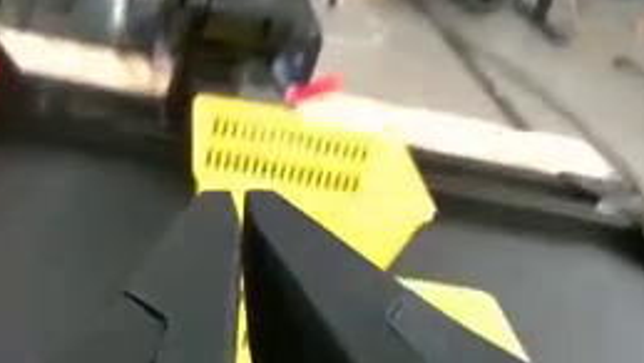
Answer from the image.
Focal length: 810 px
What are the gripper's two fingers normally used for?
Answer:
Grasping and holding objects
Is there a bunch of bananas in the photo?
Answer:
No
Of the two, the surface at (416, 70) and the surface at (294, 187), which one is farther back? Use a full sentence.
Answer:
Of the surface at (416, 70) and the surface at (294, 187), the one farther from the camera is the surface at (416, 70).
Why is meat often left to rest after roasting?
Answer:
Resting helps the meat keep its juices when it is cut.
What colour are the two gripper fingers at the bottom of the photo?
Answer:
Black
